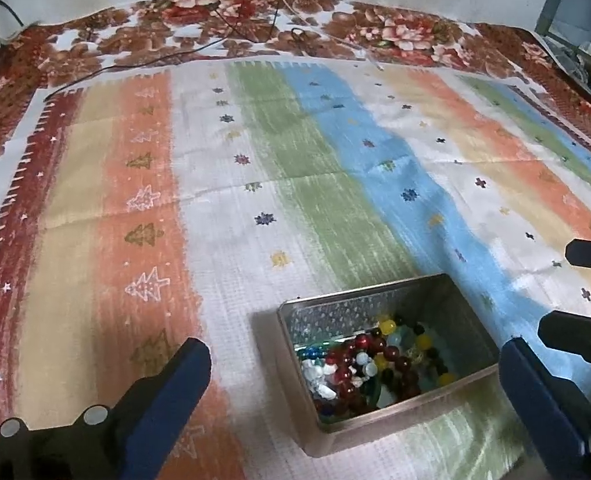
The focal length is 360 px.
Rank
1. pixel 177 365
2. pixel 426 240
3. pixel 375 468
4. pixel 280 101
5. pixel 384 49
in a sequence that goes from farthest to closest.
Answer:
pixel 384 49 → pixel 280 101 → pixel 426 240 → pixel 375 468 → pixel 177 365

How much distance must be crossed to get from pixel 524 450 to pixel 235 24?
1.056 metres

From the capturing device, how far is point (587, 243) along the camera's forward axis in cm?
17.6

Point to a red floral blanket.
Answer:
[394, 28]

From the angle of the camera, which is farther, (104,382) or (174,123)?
(174,123)

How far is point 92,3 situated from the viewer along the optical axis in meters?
0.804

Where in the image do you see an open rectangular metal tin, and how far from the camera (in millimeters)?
(465, 307), 249 millimeters

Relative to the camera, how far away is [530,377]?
7.7 cm

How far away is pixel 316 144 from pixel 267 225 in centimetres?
17.8

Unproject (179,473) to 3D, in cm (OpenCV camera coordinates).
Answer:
(-8.6, 15.6, 19.7)

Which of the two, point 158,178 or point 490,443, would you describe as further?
point 158,178

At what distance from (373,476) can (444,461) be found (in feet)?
0.196

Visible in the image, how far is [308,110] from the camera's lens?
573 mm

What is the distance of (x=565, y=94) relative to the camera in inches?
34.74

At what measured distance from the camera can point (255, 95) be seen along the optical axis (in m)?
0.595

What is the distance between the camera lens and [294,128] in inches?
20.74

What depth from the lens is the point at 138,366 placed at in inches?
9.82

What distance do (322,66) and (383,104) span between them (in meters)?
0.201

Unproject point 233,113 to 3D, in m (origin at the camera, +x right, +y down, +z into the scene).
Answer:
(-0.103, -0.201, 0.543)

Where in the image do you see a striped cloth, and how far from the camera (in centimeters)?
(289, 185), 43.2 centimeters
